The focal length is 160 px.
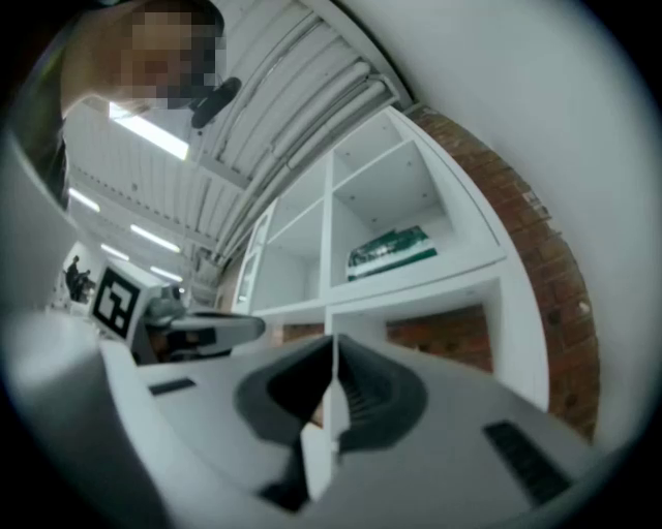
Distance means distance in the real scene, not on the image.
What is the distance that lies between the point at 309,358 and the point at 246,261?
0.841 m

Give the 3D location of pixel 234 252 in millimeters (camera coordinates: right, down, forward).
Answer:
(-1920, -157, 2698)

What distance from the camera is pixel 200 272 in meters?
3.499

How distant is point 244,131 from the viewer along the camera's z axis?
117.8 cm

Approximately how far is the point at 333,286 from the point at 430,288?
0.585 feet

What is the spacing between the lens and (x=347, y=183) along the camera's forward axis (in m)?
0.402

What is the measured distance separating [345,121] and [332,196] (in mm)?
957

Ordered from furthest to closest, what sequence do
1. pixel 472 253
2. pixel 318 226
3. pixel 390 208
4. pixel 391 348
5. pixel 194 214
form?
1. pixel 194 214
2. pixel 318 226
3. pixel 390 208
4. pixel 472 253
5. pixel 391 348

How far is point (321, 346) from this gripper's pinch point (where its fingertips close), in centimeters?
1.2

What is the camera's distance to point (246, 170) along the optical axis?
1.592 m

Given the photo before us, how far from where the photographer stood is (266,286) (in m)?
0.610

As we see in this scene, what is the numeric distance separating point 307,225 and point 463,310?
56.3cm

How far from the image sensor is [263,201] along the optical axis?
1550mm

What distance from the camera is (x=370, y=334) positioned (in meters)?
0.348

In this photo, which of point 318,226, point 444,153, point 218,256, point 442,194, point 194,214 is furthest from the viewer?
point 218,256

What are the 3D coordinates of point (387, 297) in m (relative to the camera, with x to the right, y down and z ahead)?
(0.076, 0.052, 0.213)

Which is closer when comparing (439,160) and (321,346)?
(321,346)

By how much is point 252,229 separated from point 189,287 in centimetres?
260.8

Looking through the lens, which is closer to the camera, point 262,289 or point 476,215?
point 476,215

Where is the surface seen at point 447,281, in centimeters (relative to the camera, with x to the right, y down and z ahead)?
(13.6, 2.5, 16.3)

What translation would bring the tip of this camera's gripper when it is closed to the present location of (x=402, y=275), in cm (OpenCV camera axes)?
(10.3, -3.3, 10.0)

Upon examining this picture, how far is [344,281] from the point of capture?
336mm

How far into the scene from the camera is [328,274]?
313 millimetres

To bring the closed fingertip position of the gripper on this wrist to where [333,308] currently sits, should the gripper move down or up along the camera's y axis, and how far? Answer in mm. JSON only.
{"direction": "down", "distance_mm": 33}

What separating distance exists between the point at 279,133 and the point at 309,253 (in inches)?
54.88

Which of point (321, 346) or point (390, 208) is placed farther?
point (390, 208)

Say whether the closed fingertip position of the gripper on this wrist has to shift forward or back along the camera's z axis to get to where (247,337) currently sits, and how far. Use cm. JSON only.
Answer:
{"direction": "forward", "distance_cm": 3.6}
